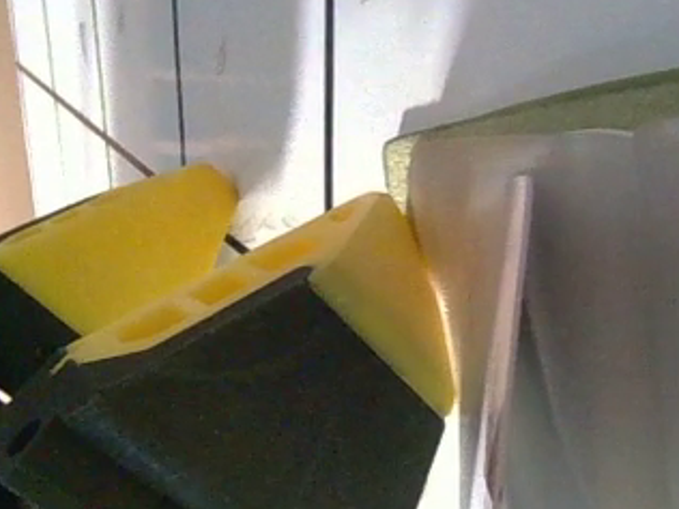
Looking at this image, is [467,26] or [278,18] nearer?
[467,26]

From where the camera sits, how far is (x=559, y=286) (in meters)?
0.117

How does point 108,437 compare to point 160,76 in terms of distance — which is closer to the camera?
point 108,437

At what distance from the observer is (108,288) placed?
22.9 cm

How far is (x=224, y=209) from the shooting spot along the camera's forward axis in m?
0.242

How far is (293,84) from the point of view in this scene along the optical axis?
7.74 inches

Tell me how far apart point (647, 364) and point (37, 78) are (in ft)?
1.458

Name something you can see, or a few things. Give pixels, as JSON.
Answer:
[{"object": "thin pale sheet", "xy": [482, 400]}]

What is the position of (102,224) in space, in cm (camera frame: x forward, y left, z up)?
(22.7, 6.1, 0.8)

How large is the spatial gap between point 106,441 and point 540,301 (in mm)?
62

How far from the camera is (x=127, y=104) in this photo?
12.82 inches

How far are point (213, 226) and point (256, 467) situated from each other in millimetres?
130

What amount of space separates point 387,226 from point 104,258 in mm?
109

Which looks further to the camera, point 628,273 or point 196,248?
point 196,248

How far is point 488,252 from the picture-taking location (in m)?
0.131

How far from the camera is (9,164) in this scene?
2.058ft

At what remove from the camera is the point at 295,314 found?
120mm

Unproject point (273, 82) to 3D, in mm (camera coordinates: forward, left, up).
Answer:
(206, 15, 41)
